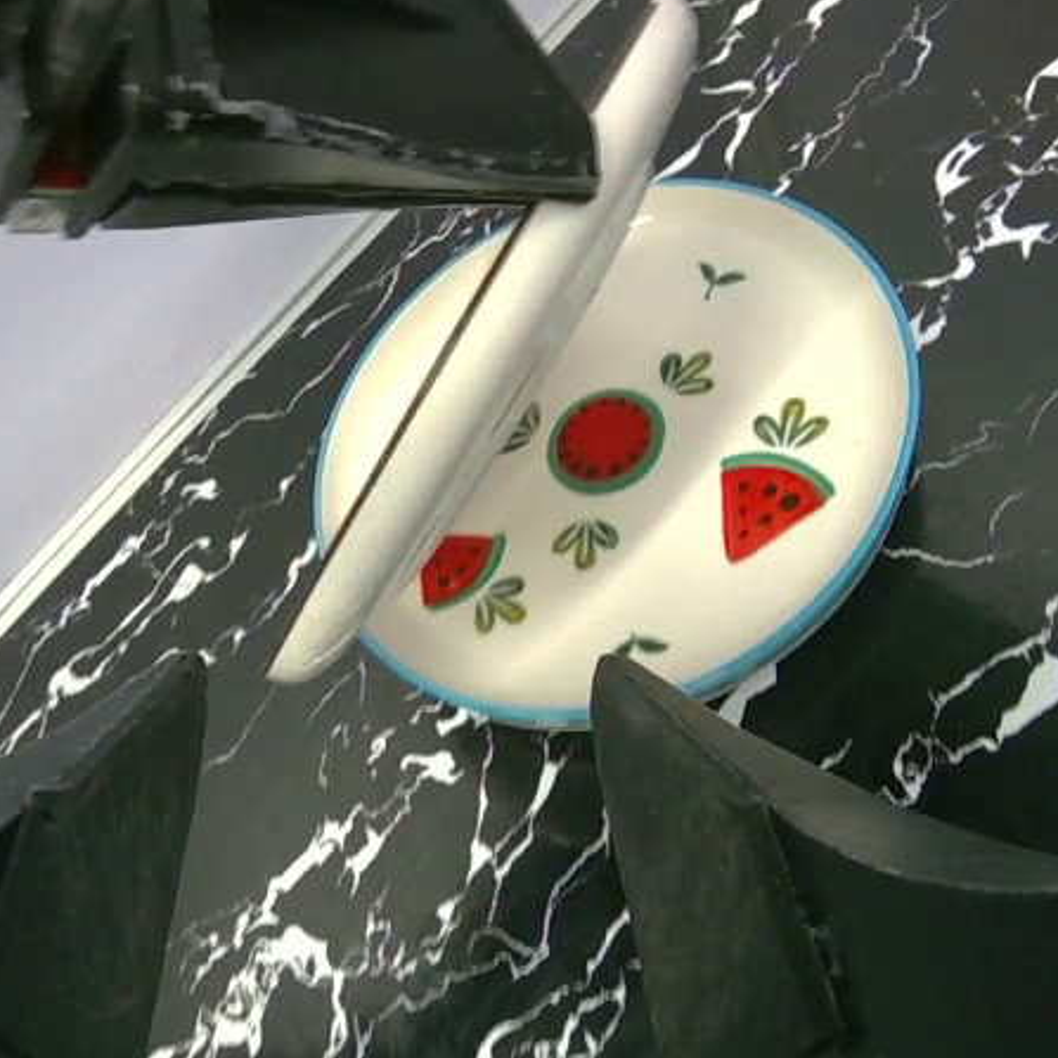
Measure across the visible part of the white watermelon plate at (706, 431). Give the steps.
Real size ≈ 18.1 cm
Edge pixels: (530, 724), (850, 238)
Size in pixels = sqrt((850 - 530)^2 + (724 - 238)^2) = 582 px
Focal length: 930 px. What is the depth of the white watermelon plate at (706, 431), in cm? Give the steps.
Distance from the camera = focal length * real size / size in pixels = 930 * 18.1 / 582 = 28.9 cm
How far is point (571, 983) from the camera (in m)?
0.270
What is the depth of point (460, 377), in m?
0.168
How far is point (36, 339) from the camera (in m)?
0.484
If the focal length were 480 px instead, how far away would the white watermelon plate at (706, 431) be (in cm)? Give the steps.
Distance from the camera = focal length * real size / size in pixels = 480 * 18.1 / 582 = 14.9 cm
